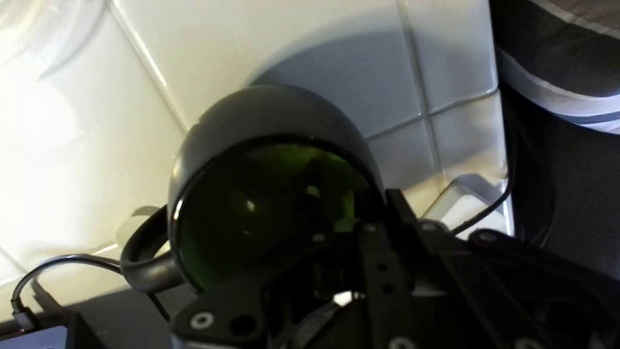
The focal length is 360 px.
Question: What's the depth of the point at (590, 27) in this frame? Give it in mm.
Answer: Roughly 426 mm.

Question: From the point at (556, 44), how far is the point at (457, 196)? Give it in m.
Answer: About 0.338 m.

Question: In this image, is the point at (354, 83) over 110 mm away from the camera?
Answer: yes

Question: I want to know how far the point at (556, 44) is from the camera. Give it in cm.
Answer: 45.5 cm or so.

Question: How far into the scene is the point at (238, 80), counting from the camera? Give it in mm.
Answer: Somewhere near 219 mm.

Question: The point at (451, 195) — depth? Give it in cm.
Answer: 26.4 cm or so.

